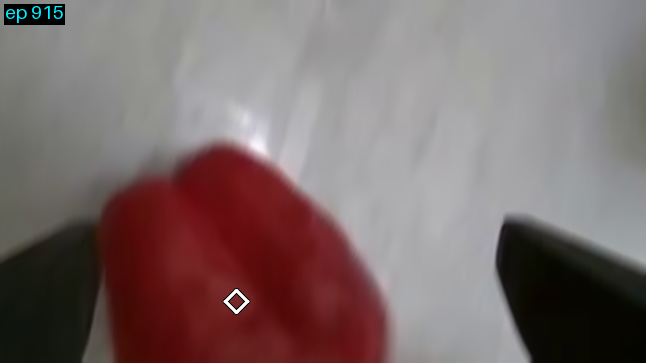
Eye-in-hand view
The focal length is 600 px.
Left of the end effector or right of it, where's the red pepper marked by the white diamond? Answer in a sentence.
To line up with the red pepper marked by the white diamond, the gripper must shift left.
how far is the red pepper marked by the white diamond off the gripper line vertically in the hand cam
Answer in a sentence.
Viewed through the wrist-mounted camera, the red pepper marked by the white diamond is displaced vertically from the gripper's boresight by 22mm down.
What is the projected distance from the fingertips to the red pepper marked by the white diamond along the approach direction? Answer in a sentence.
The approach-axis offset between the TCP and the red pepper marked by the white diamond is 16mm.
